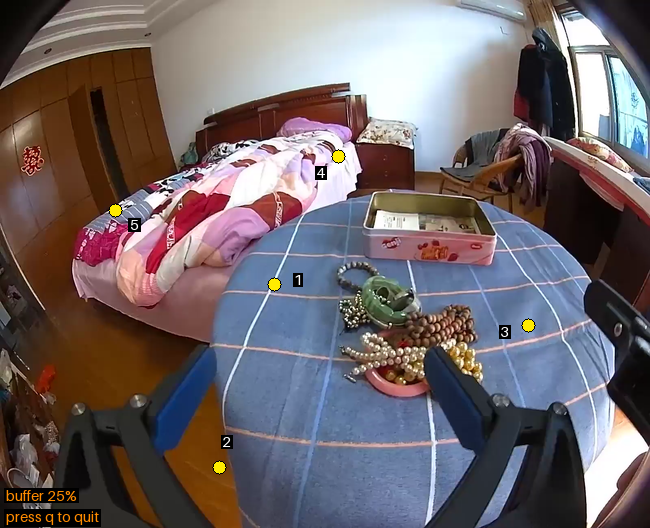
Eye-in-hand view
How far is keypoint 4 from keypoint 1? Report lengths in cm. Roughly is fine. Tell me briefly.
Estimated: 158 centimetres.
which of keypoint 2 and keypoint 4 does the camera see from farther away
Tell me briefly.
keypoint 4
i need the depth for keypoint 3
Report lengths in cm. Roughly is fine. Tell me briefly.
Roughly 20 centimetres.
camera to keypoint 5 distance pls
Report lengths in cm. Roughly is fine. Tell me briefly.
Depth: 115 centimetres.
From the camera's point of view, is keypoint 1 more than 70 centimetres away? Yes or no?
No.
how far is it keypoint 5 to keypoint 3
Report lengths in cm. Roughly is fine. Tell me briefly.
roughly 185 centimetres
